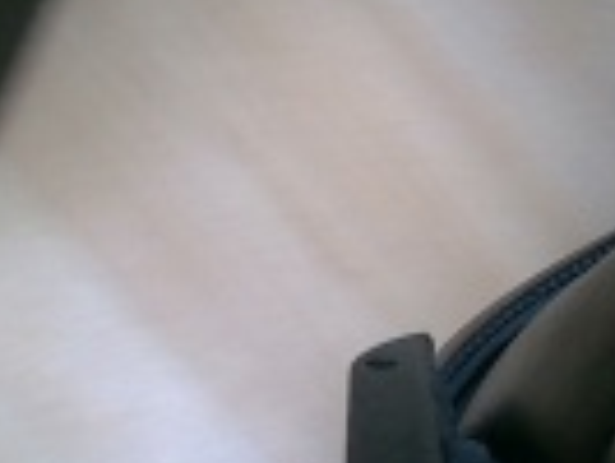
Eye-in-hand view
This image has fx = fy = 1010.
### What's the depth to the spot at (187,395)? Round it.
20 cm

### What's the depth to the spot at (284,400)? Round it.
19 cm

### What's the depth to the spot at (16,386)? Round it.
20 cm

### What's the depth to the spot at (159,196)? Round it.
20 cm

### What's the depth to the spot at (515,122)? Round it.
19 cm

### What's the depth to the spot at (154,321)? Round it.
20 cm

